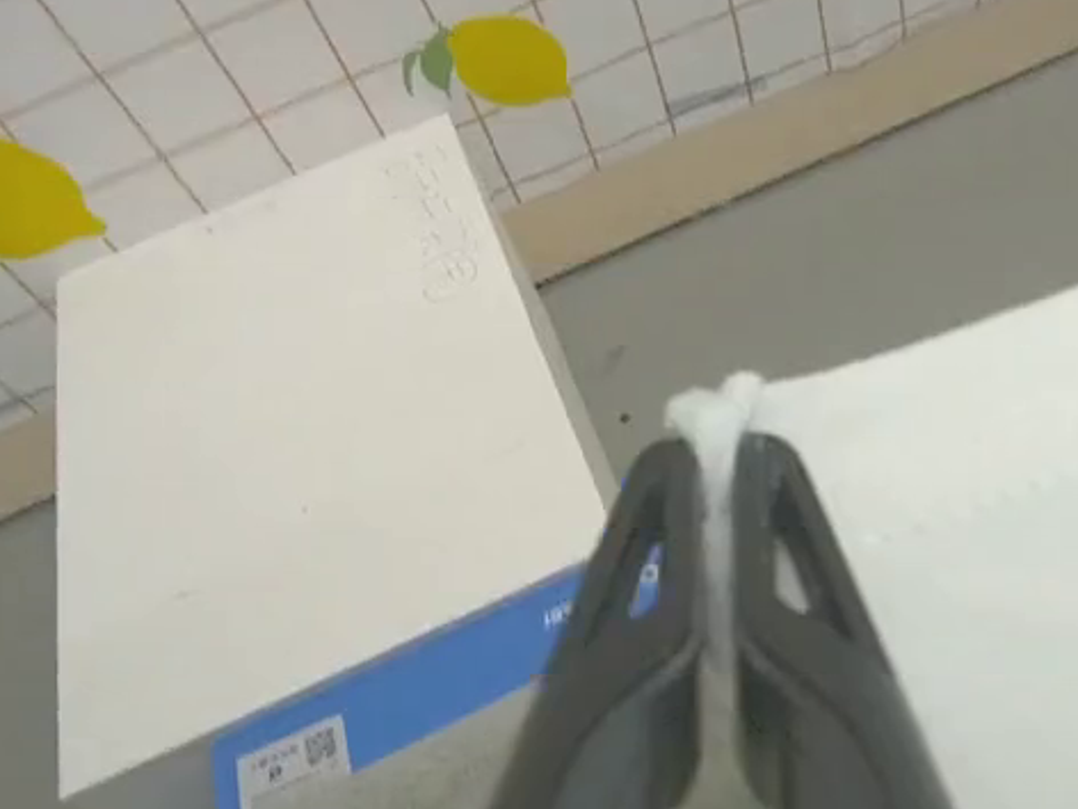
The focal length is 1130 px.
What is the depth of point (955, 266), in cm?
64.7
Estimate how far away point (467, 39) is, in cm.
56.5
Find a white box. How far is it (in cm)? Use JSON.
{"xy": [336, 485], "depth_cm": 46.1}
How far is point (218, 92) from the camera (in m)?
0.539
